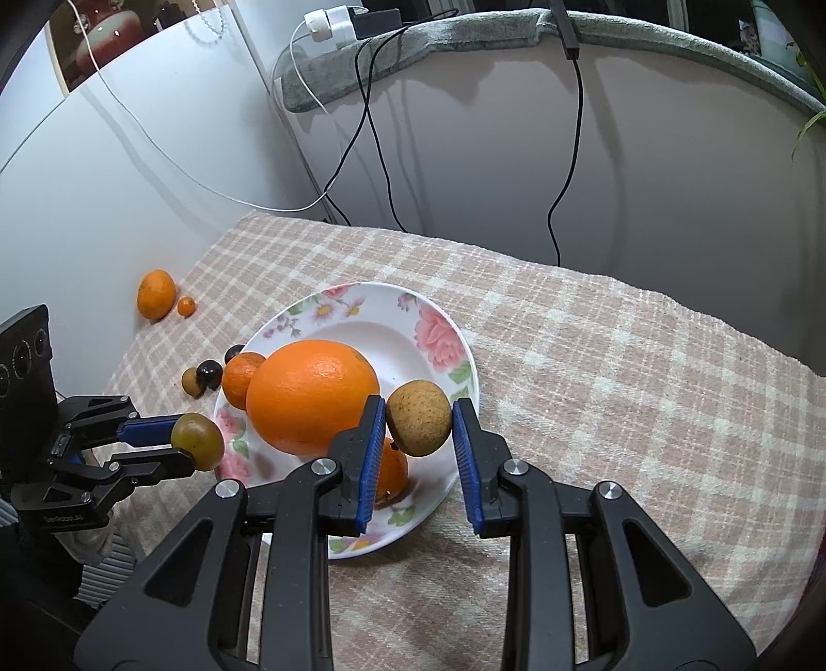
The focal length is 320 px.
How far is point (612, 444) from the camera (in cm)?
14.4
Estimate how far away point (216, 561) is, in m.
0.04
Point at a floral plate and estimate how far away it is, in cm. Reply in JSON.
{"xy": [408, 338], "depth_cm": 19.9}
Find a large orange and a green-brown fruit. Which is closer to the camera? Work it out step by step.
Large orange: pixel (311, 390), depth ≈ 14.1 cm
Green-brown fruit: pixel (419, 422), depth ≈ 11.2 cm
Depths: 11.2 < 14.1
Closer to the camera: green-brown fruit
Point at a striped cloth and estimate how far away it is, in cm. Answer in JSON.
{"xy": [603, 381], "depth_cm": 16.7}
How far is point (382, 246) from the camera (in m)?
0.30
